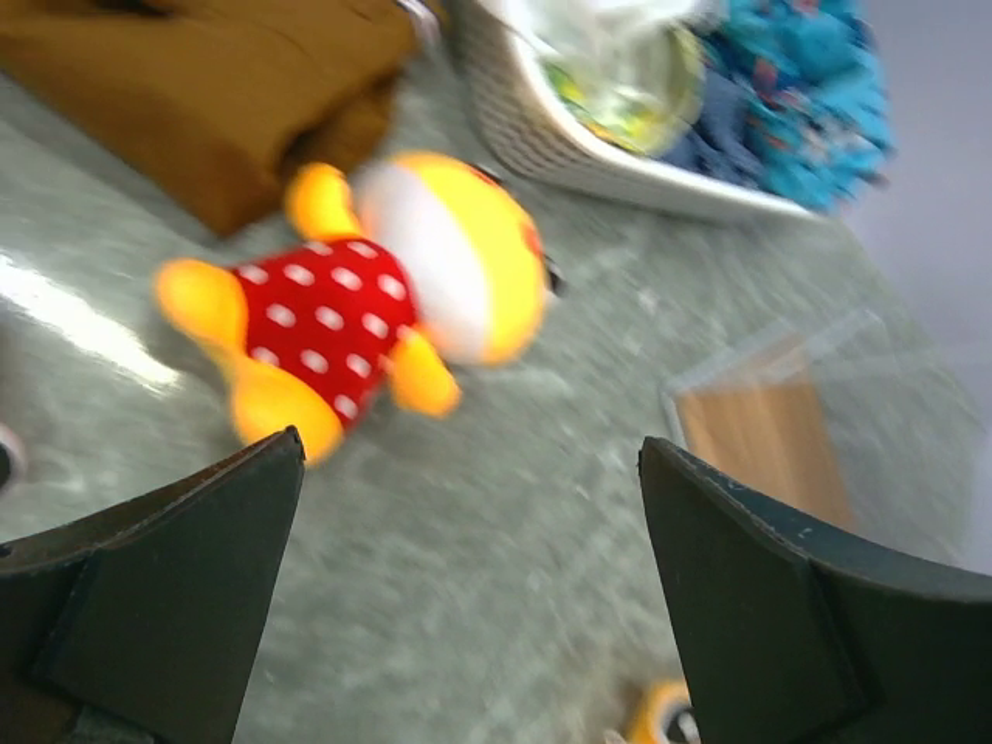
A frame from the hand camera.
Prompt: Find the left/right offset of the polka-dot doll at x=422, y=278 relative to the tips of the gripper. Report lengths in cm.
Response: 2.8 to the left

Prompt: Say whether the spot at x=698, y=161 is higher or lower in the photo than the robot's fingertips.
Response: higher

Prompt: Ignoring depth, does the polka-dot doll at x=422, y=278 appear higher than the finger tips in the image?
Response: yes

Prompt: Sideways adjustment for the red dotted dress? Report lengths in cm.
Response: 6.4 to the left

